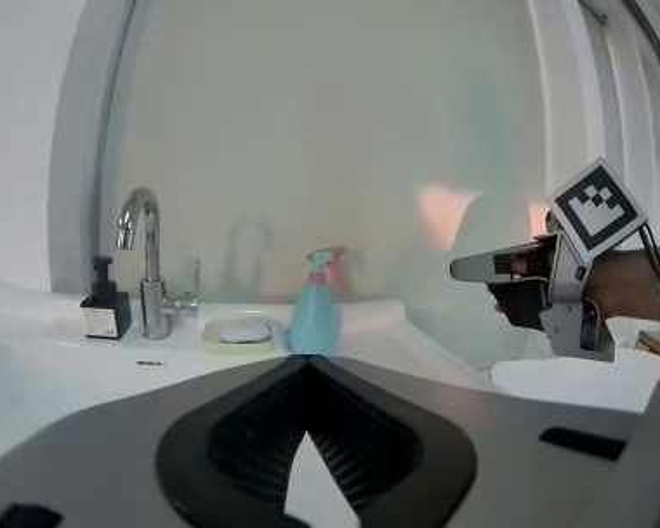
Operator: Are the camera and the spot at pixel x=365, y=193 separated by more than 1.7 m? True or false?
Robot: False
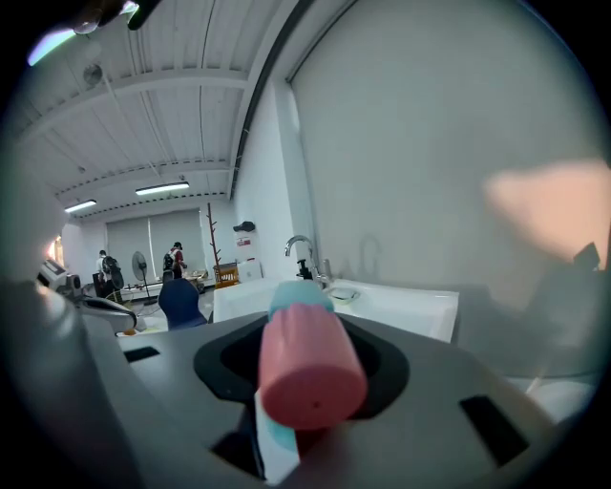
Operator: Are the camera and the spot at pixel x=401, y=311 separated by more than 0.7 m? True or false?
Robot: False
